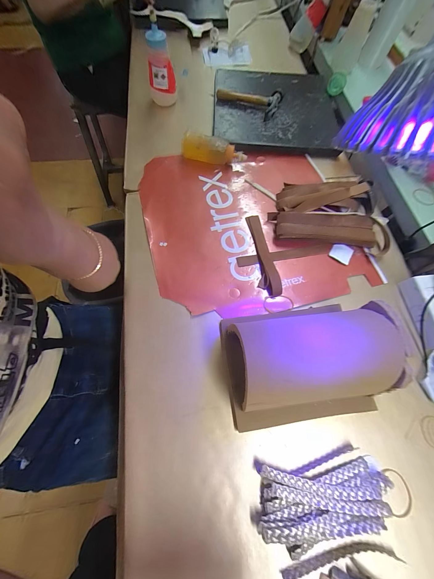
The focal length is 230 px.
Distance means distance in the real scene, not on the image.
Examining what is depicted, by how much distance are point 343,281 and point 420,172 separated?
0.319 metres

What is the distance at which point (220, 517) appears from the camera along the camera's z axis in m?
0.286

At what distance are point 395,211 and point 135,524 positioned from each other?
2.319 ft

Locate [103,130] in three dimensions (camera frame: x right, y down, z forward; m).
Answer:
(-0.639, -0.892, 1.287)

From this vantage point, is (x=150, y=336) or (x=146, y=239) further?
(x=146, y=239)

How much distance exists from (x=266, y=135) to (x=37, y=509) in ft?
4.603

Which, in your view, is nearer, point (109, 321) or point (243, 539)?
point (243, 539)

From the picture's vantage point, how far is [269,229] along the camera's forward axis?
0.461 m

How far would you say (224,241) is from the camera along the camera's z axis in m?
0.444

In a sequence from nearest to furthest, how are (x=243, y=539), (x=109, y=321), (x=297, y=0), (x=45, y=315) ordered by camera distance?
1. (x=243, y=539)
2. (x=45, y=315)
3. (x=109, y=321)
4. (x=297, y=0)

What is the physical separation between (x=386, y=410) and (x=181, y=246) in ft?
1.386

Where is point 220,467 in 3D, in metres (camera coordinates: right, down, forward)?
(0.004, 0.237, 0.305)

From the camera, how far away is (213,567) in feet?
0.878

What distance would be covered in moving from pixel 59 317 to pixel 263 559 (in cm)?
47.0

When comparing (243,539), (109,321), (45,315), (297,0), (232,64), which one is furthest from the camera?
(297,0)

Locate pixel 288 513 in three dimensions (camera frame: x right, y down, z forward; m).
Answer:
(0.088, 0.277, 0.283)

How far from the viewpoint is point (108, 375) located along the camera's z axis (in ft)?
1.461

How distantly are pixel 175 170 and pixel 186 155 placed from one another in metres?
0.045

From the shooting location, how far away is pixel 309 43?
738 millimetres

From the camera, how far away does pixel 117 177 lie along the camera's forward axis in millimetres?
1306

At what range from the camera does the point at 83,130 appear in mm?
1005

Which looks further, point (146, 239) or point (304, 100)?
point (304, 100)

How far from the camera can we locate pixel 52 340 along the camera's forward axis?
393 mm
